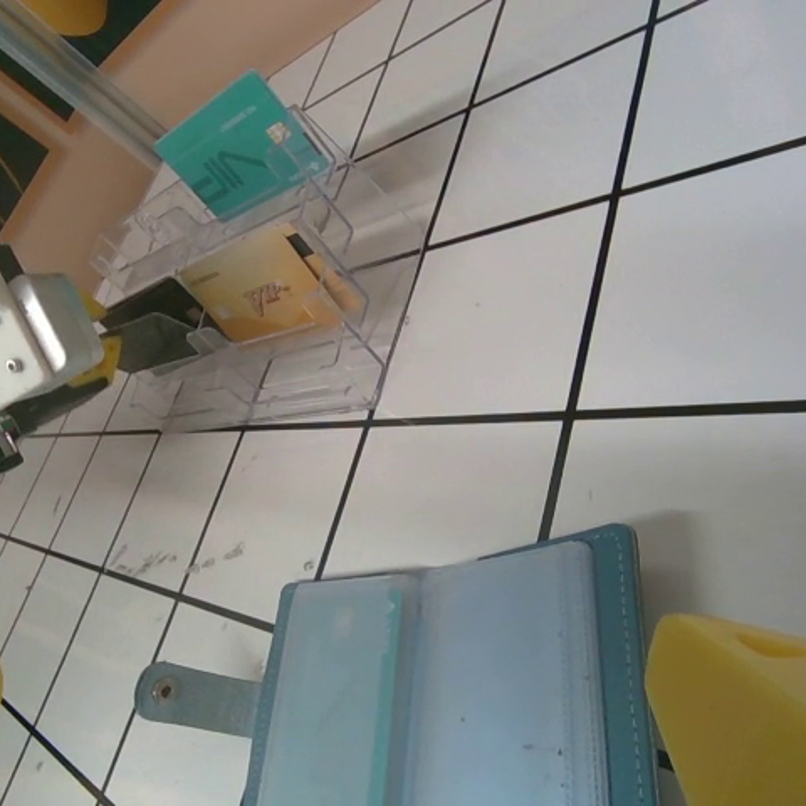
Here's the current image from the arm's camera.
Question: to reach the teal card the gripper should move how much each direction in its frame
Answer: Left by 34 millimetres, up by 42 millimetres and forward by 272 millimetres.

